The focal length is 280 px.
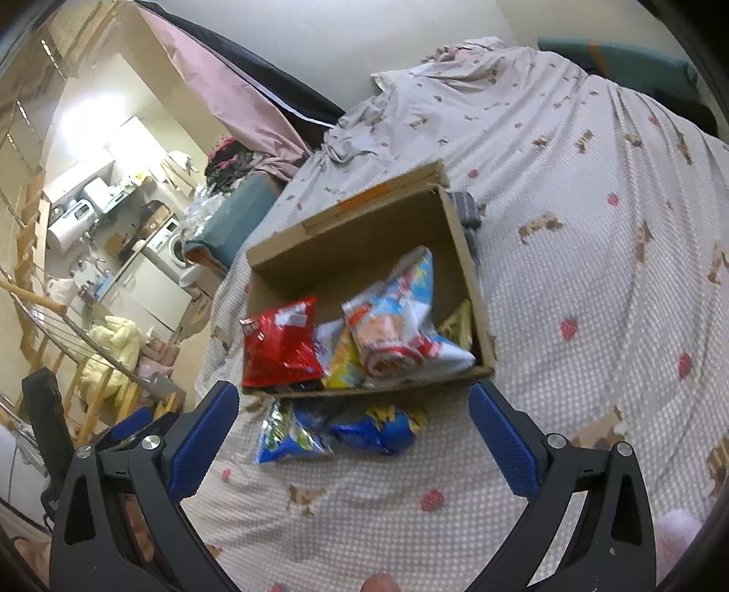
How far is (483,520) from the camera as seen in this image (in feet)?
0.540

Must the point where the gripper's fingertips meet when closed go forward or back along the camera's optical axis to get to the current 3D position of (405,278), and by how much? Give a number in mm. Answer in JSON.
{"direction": "forward", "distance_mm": 91}

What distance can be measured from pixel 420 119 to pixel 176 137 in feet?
9.798

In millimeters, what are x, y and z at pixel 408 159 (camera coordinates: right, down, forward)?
(158, -404, 708)

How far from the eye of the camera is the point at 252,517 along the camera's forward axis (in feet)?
0.888

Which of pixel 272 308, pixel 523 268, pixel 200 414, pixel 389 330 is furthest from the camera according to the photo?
pixel 272 308

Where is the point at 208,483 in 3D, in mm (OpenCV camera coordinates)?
(-233, 292, 341)

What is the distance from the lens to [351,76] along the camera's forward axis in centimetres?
117.8

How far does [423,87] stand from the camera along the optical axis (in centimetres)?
88.6

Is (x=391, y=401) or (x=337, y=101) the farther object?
(x=337, y=101)

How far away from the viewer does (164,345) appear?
1.995 metres

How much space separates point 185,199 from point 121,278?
1.190m

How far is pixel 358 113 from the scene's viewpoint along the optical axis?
1089 mm

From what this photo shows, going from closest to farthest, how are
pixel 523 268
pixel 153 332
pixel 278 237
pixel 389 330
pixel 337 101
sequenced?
1. pixel 389 330
2. pixel 523 268
3. pixel 278 237
4. pixel 337 101
5. pixel 153 332

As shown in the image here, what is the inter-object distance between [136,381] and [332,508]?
1517mm

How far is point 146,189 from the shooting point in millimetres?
2323

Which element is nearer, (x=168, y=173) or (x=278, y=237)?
(x=278, y=237)

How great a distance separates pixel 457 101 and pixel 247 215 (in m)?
0.873

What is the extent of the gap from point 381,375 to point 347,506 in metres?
0.148

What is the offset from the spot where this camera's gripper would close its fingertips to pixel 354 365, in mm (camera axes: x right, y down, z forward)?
(1, 27, 149)

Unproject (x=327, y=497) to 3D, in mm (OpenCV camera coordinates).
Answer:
(-26, 199, 237)

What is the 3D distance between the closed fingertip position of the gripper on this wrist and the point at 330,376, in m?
0.158

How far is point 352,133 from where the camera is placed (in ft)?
3.412

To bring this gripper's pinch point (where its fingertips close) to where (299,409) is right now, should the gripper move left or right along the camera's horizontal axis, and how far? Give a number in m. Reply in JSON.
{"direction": "left", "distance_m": 0.063}

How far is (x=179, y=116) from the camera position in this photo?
1263mm

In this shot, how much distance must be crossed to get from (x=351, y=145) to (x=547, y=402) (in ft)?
3.313
